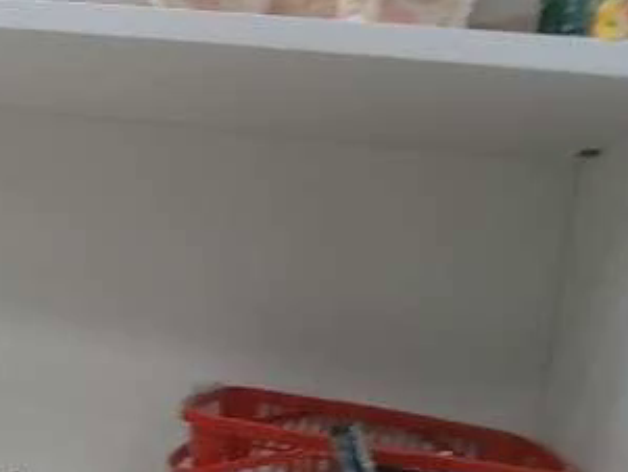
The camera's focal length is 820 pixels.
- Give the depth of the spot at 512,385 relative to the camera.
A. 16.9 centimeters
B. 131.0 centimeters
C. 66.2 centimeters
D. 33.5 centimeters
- C. 66.2 centimeters
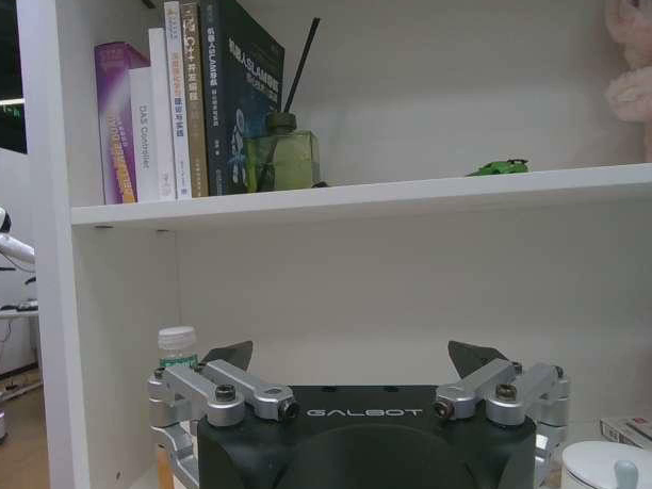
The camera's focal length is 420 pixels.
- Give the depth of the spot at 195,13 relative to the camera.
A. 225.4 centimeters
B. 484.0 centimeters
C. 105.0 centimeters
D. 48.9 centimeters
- D. 48.9 centimeters
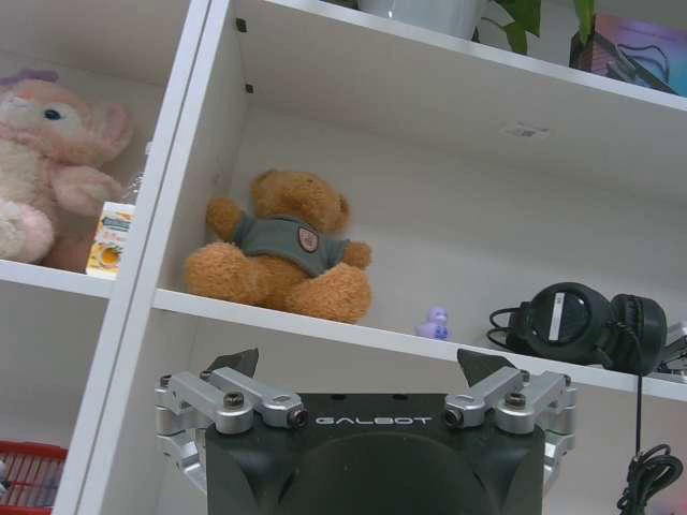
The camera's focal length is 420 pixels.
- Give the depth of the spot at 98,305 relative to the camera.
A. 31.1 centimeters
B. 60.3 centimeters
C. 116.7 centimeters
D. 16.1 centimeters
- B. 60.3 centimeters
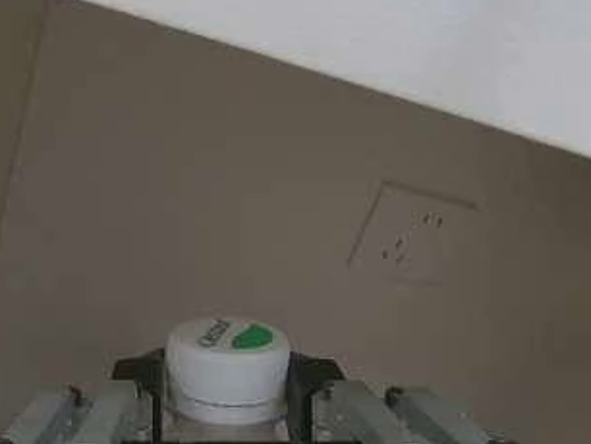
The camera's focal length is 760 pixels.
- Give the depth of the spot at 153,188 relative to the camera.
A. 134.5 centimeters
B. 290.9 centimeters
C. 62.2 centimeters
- C. 62.2 centimeters
